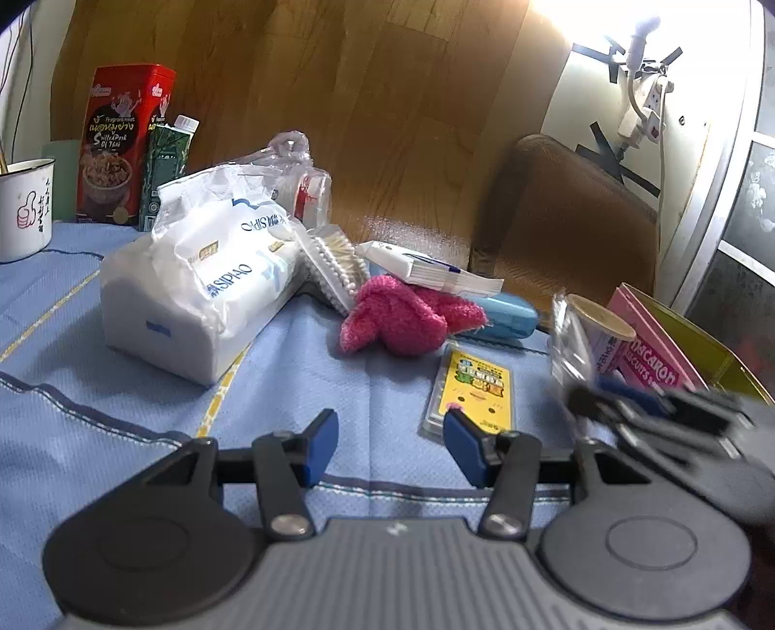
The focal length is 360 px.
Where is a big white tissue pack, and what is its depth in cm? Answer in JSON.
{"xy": [187, 296], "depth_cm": 14.7}
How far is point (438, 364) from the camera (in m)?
0.25
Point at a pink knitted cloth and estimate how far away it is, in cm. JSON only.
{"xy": [410, 318], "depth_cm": 22.5}
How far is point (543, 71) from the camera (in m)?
0.39
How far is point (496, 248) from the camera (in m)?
0.50
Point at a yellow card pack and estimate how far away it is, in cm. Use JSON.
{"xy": [474, 385], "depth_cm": 22.6}
